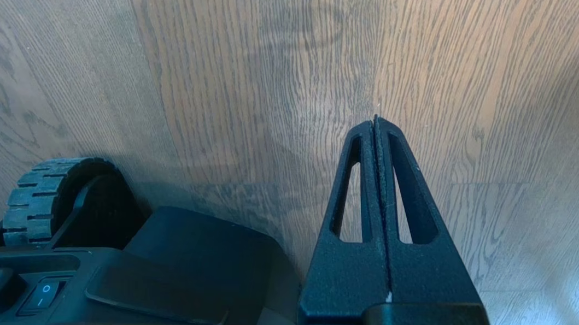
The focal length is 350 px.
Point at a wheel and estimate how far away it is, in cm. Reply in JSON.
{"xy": [41, 201], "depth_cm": 36.7}
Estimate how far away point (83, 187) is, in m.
0.413
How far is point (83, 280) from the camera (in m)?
0.319
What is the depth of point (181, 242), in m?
0.446
